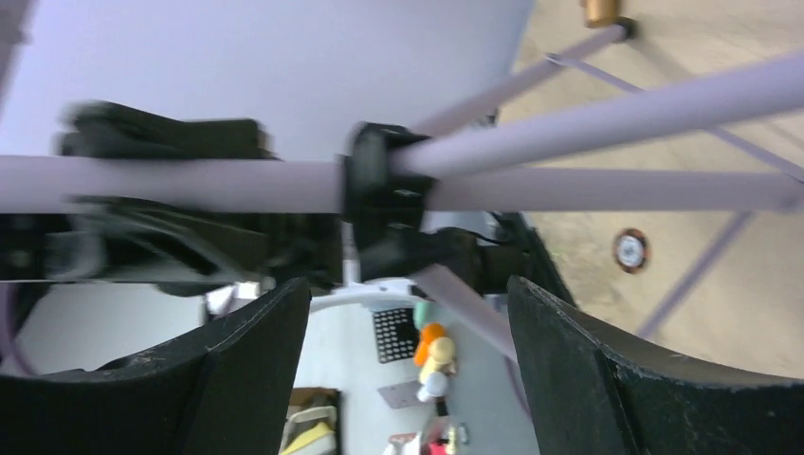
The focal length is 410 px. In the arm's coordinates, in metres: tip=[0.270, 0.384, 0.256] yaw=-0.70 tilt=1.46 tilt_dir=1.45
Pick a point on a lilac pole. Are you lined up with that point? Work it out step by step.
Lilac pole: pixel (758, 90)
Where the gripper would land, going straight down: right of the image
Offset right in the image ≈ 0.076 m (measured in the arm's xy plane; from this camera angle, the point appears left of the landing spot)
Offset up in the image ≈ 0.051 m
Image right, in the arm's axes = (cos(yaw), sin(yaw)) = (cos(-0.70), sin(-0.70)) = (0.765, -0.644)
Image up, in the arm's axes = (-sin(yaw), cos(yaw)) = (0.644, 0.765)
Move = offset right × image right + offset up × image up = 0.076 × (0.765, -0.644) + 0.051 × (0.644, 0.765) = (0.091, -0.010) m
New position = tip + move = (0.270, 0.384) + (0.091, -0.010) = (0.361, 0.374) m
Distance to move = √(0.091² + (-0.010)²) = 0.092 m
Lined up (within 0.02 m)? 0.092 ≥ 0.02, so no
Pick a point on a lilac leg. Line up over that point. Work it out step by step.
Lilac leg: pixel (498, 92)
Where the gripper would land, going straight down: right of the image
Offset right in the image ≈ -0.064 m
Offset up in the image ≈ 0.124 m
Image right, in the arm's axes = (cos(yaw), sin(yaw)) = (cos(-0.70), sin(-0.70)) = (0.765, -0.644)
Image up, in the arm's axes = (-sin(yaw), cos(yaw)) = (0.644, 0.765)
Move = offset right × image right + offset up × image up = -0.064 × (0.765, -0.644) + 0.124 × (0.644, 0.765) = (0.031, 0.136) m
New position = tip + move = (0.270, 0.384) + (0.031, 0.136) = (0.301, 0.520) m
Distance to move = √(0.031² + 0.136²) = 0.139 m
Lined up to begin with (within 0.02 m)? 0.139 ≥ 0.02, so no
